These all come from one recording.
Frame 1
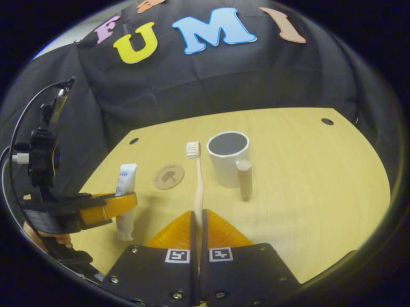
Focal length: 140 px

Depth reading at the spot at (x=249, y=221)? 196 millimetres or so.
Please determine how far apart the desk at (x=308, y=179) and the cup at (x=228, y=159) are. The distance is about 185 millimetres.
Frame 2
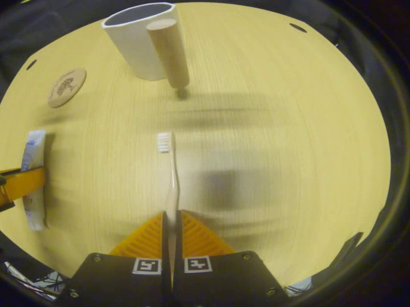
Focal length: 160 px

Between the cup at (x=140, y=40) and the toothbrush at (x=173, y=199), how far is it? I'd say 174 millimetres.
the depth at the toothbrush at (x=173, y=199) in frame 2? 139 millimetres, roughly.
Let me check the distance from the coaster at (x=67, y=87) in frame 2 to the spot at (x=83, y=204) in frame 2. The distance is about 215 millimetres.
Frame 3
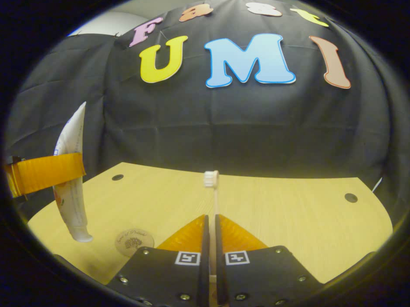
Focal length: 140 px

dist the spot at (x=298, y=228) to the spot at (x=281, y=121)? It's about 402 millimetres.
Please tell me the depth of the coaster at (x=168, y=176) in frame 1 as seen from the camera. 342 millimetres or so.
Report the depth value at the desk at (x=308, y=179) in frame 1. Looks like 220 millimetres.
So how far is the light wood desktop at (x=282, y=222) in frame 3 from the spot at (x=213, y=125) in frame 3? 455 millimetres or so.
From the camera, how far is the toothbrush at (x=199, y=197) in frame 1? The camera is 146 millimetres from the toothbrush at (x=199, y=197) in frame 1.
